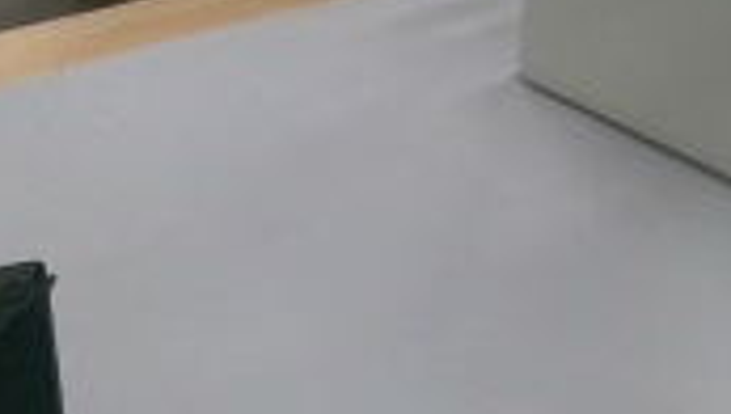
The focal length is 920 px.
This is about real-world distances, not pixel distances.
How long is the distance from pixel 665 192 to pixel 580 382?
128 millimetres

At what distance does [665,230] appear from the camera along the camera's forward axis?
35.7cm

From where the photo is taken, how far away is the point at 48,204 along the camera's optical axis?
0.34m

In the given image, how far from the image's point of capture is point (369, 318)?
30.1cm

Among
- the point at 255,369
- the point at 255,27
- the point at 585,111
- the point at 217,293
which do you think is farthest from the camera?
the point at 255,27

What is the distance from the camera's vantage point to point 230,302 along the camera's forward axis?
0.999ft

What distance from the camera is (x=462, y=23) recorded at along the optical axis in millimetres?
510

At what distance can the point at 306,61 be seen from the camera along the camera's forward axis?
45.6cm

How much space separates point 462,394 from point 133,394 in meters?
0.10

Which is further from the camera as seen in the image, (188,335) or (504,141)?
(504,141)

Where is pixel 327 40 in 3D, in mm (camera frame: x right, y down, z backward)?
(-19, -86, -479)

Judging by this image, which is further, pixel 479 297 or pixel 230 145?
pixel 230 145

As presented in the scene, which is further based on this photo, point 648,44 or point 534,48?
point 534,48

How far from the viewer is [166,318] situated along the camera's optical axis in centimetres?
29.5

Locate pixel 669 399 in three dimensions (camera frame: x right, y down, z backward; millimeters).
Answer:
(94, 60, -280)

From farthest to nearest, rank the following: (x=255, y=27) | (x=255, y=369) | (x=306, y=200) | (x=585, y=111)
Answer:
1. (x=255, y=27)
2. (x=585, y=111)
3. (x=306, y=200)
4. (x=255, y=369)

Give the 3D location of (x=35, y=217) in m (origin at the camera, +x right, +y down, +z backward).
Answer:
(-0.119, 0.004, -0.335)

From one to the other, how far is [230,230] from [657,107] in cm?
19.4

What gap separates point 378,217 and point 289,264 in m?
0.04

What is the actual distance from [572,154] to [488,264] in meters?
0.10

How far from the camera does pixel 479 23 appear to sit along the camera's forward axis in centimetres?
51.1

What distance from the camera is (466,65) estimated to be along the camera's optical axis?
466 mm

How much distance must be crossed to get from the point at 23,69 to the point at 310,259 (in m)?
0.23
